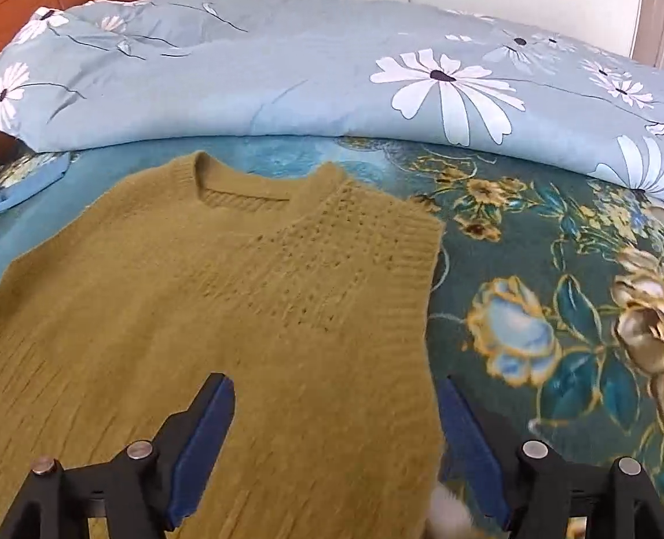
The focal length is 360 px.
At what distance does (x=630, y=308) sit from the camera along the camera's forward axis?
0.210m

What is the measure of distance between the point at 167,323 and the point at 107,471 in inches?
7.13

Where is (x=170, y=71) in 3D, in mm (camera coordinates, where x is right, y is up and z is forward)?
(-315, 393, 567)

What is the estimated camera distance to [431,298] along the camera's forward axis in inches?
9.51

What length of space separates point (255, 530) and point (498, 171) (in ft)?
1.233

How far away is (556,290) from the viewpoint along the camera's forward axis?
0.232 metres

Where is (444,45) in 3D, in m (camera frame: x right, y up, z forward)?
(0.192, 0.391, 0.504)

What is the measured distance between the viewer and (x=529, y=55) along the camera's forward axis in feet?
1.632

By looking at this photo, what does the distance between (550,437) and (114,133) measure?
67.8 centimetres

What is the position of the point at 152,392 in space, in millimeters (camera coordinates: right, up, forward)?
(-114, -77, 196)

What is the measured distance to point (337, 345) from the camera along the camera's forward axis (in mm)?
212

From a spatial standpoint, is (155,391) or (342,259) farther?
(342,259)

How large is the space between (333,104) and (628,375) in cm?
38.7

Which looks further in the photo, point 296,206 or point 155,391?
point 296,206

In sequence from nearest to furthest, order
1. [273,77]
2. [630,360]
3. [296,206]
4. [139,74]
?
[630,360]
[296,206]
[273,77]
[139,74]

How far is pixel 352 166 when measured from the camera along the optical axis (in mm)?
357

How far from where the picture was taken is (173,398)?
0.630 feet

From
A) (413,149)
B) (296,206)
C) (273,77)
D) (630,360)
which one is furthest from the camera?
(273,77)

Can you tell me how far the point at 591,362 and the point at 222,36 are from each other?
102.3cm

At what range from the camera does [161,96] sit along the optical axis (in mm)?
473

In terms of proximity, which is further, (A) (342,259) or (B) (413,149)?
(B) (413,149)

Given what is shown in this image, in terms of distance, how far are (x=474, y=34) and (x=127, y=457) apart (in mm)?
932

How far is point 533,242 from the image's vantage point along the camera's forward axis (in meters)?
0.266
